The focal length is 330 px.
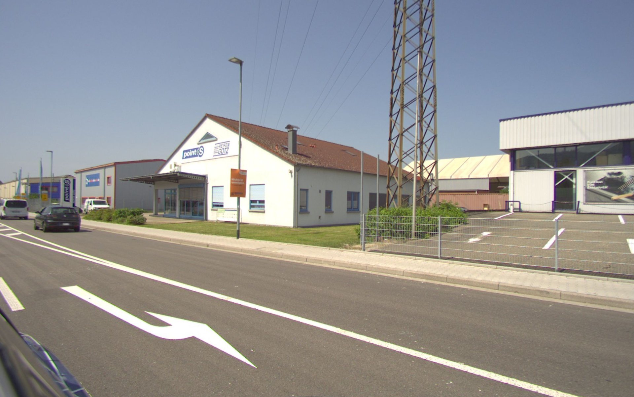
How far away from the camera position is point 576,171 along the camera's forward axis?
69.8 feet

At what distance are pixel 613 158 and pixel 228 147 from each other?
25.8m

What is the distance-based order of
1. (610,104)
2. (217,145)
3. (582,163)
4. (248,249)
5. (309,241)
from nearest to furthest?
(248,249)
(309,241)
(610,104)
(582,163)
(217,145)

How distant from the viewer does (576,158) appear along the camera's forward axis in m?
21.3

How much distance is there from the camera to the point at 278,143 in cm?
2621

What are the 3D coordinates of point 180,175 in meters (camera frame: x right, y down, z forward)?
(-10.33, -1.63, 25.92)

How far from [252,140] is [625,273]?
67.5ft

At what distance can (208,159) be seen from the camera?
90.0 feet

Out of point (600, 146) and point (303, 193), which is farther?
point (600, 146)

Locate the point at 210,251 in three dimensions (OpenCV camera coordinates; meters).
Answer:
(-3.64, 1.88, 11.86)

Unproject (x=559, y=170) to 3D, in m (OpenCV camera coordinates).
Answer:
(16.44, -1.73, 21.85)

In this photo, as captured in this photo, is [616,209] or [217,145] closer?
[616,209]

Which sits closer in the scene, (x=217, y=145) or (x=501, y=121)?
(x=501, y=121)

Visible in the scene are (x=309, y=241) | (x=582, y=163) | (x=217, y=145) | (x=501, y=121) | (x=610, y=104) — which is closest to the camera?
(x=309, y=241)

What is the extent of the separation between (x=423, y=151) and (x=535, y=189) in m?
8.81

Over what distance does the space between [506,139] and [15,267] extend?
87.7ft

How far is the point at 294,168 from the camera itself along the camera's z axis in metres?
20.8

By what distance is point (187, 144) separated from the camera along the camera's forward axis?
29943 mm

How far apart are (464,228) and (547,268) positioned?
8341 millimetres

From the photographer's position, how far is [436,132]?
18778 millimetres

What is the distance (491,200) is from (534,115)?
18170mm

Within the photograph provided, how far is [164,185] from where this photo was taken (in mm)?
32896

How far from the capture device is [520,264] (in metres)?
8.41
